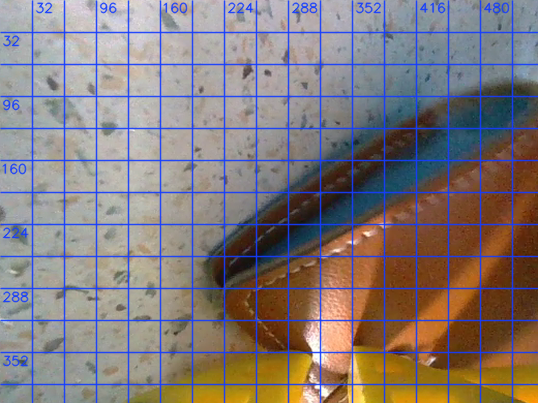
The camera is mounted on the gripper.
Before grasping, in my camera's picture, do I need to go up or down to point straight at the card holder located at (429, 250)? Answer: Up.
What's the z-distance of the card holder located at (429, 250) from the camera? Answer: 0.081 m.
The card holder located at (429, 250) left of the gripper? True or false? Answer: False.
